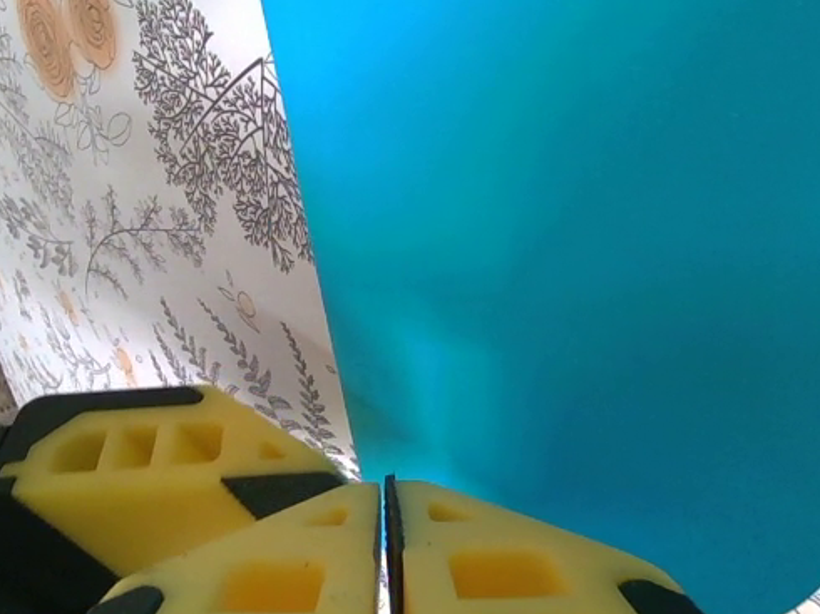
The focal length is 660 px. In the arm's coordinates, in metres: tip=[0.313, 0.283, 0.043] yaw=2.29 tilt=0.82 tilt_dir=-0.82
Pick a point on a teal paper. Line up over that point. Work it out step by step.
Teal paper: at (599, 94)
Where the gripper would land: (500, 424)
Error right in the picture ≈ 0.011 m
Error up in the picture ≈ 0.057 m
Picture right, in the arm's axes = (cos(yaw), sin(yaw)) = (cos(2.29), sin(2.29)) = (-0.659, 0.752)
Picture up, in the arm's axes = (-sin(yaw), cos(yaw)) = (-0.752, -0.659)
Move = error right × picture right + error up × picture up = 0.011 × (-0.659, 0.752) + 0.057 × (-0.752, -0.659) = (-0.050, -0.029) m
Target = tip + move = (0.313, 0.283) + (-0.050, -0.029) = (0.263, 0.254) m
Length of the move = √((-0.050)² + (-0.029)²) = 0.058 m
Lined up before the move (within 0.02 m)? 0.058 ≥ 0.02, so no
